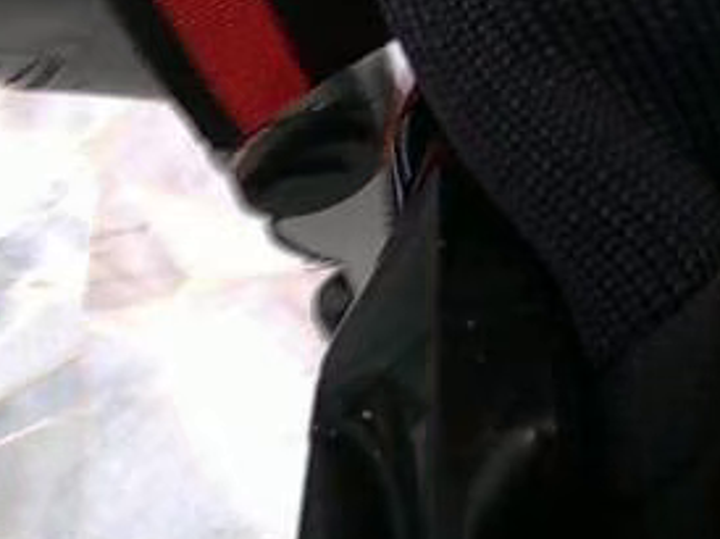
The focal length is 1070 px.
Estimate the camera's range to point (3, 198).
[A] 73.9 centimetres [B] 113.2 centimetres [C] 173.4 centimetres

[B]

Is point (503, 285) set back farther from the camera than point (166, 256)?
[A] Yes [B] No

[B]

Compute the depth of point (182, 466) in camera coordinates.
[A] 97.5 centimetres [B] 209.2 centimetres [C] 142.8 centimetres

[A]

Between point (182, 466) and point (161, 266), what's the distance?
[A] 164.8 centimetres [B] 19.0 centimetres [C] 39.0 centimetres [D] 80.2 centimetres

[B]

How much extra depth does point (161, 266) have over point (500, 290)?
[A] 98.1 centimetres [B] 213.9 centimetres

[A]

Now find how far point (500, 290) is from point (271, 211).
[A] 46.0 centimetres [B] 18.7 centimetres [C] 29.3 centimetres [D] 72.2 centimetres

[C]

